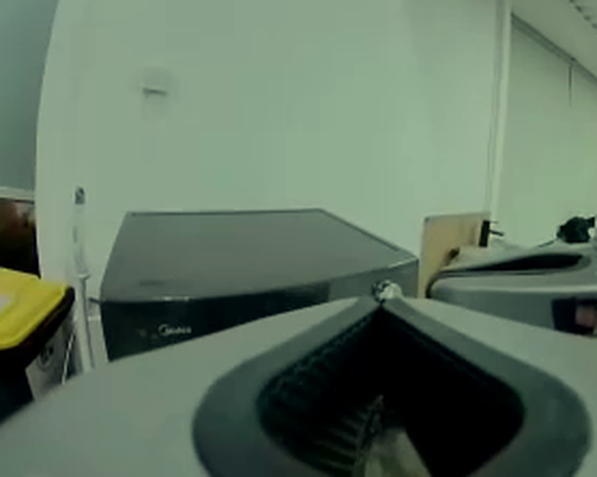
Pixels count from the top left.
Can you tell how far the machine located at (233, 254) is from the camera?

0.67 m.

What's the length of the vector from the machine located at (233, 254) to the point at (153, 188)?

0.59 m.

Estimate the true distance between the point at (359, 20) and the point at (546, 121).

2.21 m.

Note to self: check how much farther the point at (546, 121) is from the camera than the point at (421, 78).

0.82 m.

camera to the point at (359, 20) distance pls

1.14 m.

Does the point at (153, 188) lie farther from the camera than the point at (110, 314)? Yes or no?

Yes.

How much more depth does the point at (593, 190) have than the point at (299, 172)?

1.80 m.

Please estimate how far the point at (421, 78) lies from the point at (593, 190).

3.61 m.

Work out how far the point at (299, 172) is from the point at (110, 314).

0.94 m.

